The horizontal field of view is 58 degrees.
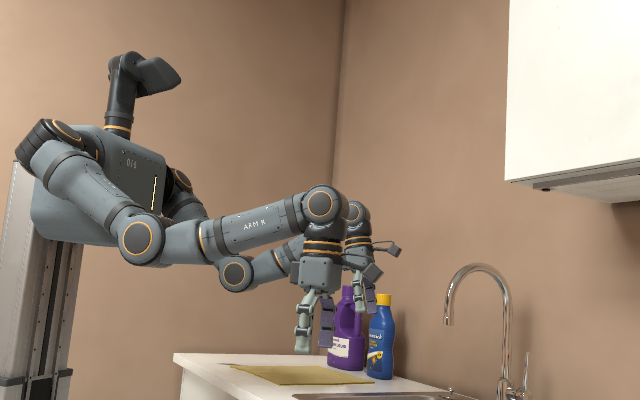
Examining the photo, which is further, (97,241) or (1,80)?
(1,80)

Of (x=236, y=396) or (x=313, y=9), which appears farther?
(x=313, y=9)

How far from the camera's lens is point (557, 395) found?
4.540 feet

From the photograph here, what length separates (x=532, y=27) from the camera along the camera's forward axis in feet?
3.834

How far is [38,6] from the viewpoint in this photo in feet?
6.687

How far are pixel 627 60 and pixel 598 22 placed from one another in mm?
104

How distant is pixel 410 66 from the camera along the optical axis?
2.123 m

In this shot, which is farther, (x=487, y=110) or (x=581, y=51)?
(x=487, y=110)

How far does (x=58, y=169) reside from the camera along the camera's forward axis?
1.049 metres

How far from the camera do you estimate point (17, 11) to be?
2005mm

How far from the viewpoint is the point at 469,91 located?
1.816 metres

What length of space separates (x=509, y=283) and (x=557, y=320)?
0.586 ft

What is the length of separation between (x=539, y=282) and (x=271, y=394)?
73.0 centimetres

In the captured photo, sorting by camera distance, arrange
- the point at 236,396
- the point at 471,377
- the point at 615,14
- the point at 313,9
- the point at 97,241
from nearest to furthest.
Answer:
1. the point at 615,14
2. the point at 97,241
3. the point at 236,396
4. the point at 471,377
5. the point at 313,9

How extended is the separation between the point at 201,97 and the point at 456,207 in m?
1.101

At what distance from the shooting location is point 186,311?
2.178 meters

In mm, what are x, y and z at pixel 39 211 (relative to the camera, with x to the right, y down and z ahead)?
(-584, 24, 1211)

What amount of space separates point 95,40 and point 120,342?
42.99 inches

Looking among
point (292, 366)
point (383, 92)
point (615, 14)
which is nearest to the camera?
point (615, 14)

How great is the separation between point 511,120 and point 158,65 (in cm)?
78.4

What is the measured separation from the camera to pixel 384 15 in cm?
233.6

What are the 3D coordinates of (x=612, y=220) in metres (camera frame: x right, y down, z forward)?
(0.664, 0.047, 1.320)

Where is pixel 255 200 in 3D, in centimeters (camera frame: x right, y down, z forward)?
(-26.1, 0.2, 235.3)
